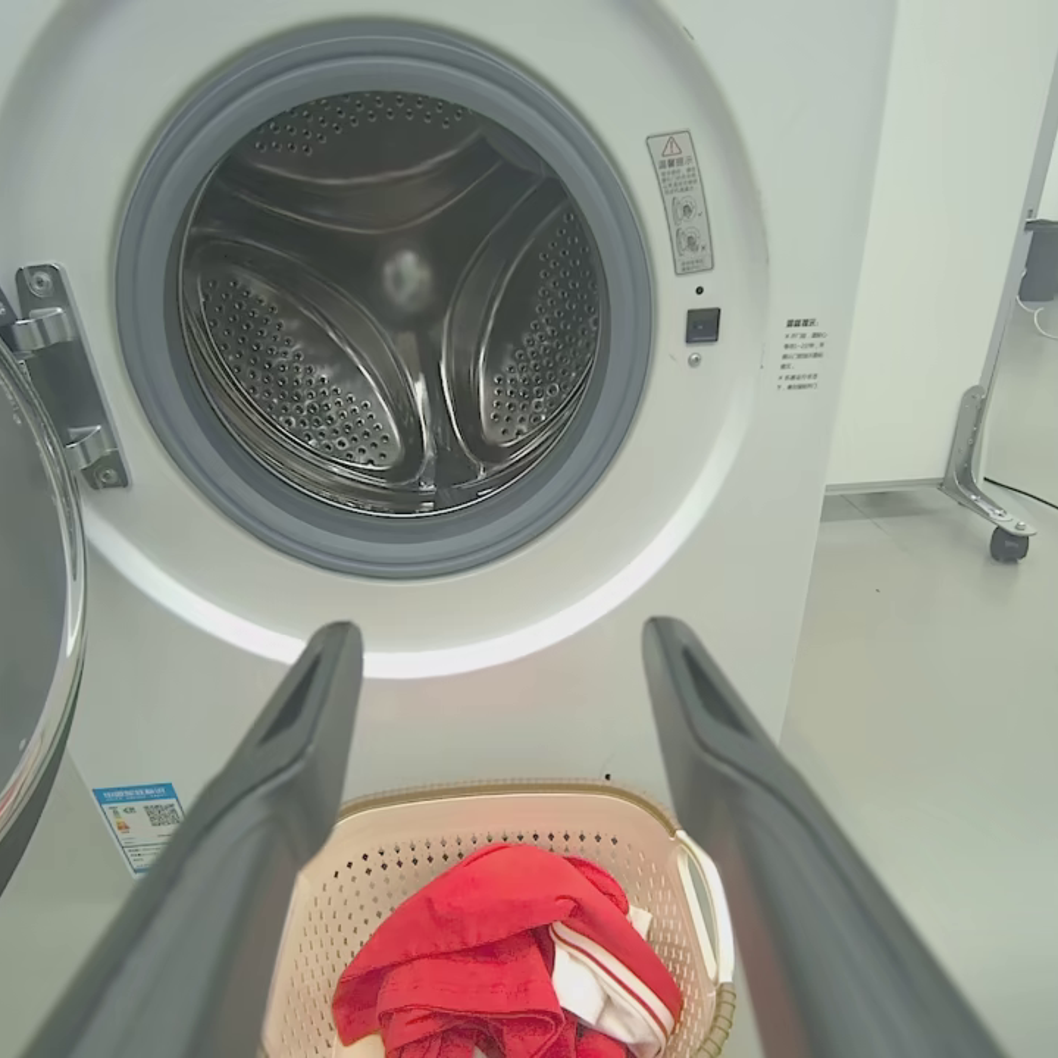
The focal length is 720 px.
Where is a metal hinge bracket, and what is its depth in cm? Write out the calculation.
Pixel: (49, 340)
Edge pixels: (24, 267), (94, 487)
Apparent span = sqrt((94 - 24)^2 + (487 - 267)^2) = 231 px
True span: about 13.4 cm
Distance = focal length * true span / apparent span = 720 * 13.4 / 231 = 41.8 cm
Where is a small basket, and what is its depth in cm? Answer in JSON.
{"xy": [401, 839], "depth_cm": 52.7}
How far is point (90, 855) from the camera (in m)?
0.637
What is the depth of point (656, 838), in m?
0.493
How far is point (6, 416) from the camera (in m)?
0.288
